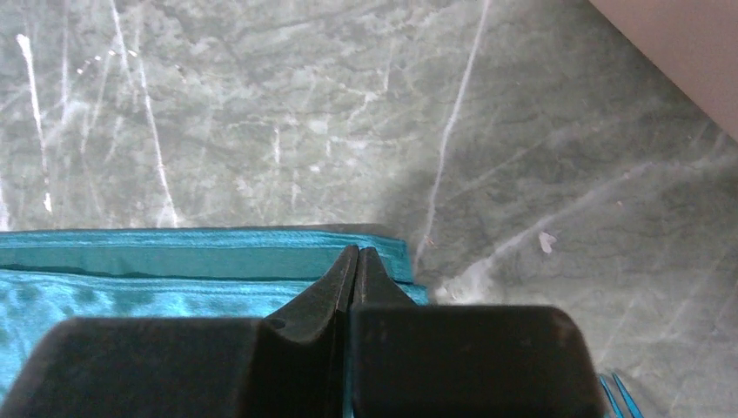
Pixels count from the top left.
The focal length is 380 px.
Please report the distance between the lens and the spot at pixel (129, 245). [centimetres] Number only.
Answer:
20.0
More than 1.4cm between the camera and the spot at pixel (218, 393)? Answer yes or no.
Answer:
yes
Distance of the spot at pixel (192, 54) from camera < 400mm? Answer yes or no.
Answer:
yes
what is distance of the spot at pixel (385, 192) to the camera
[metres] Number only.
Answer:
0.168
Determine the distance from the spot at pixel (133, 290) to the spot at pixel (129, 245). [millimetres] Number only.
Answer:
25
